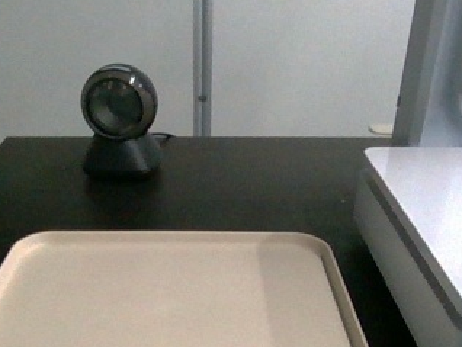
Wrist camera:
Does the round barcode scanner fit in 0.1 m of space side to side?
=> Yes.
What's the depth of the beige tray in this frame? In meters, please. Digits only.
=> 0.492
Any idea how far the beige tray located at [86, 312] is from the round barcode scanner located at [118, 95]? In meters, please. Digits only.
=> 0.322
